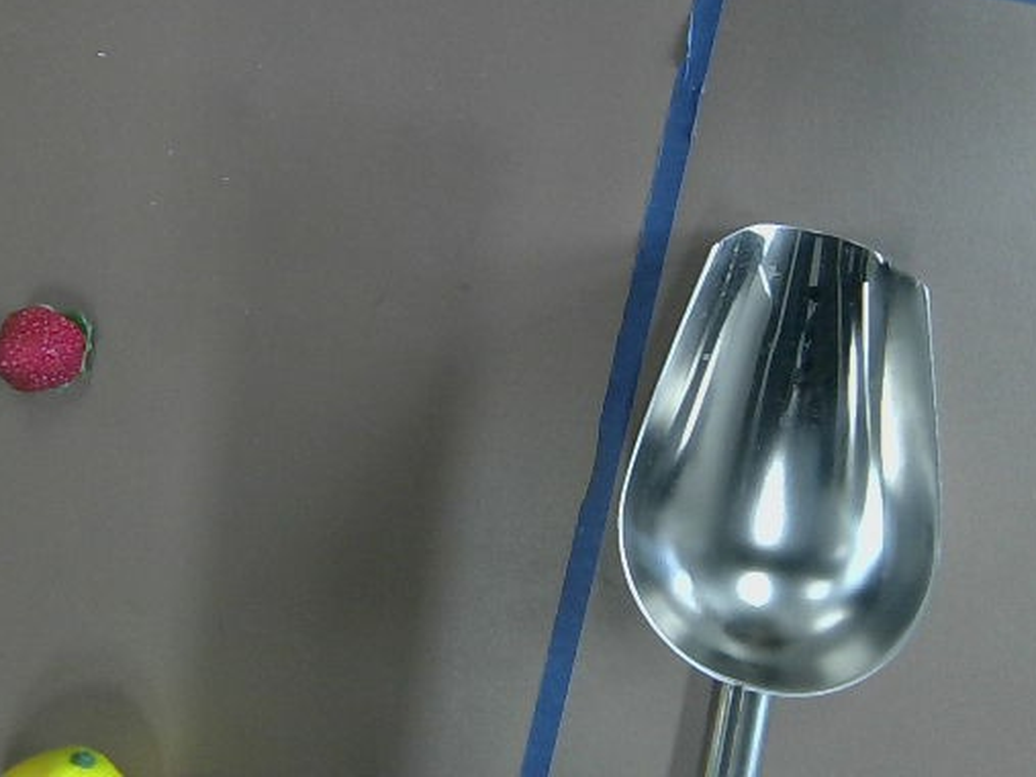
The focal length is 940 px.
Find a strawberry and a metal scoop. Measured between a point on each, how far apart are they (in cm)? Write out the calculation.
Strawberry: at (41, 348), depth ~ 33.5 cm
Metal scoop: at (777, 493), depth ~ 31.0 cm
Offset across the image ~ 25.6 cm
Depth offset = 33.5 - 31.0 = 2.5 cm
Distance = sqrt(offset across the image**2 + depth offset**2) = sqrt(25.6**2 + 2.5**2) = 25.7 cm
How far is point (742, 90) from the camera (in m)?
0.326
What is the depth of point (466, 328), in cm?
34.1
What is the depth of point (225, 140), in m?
0.348
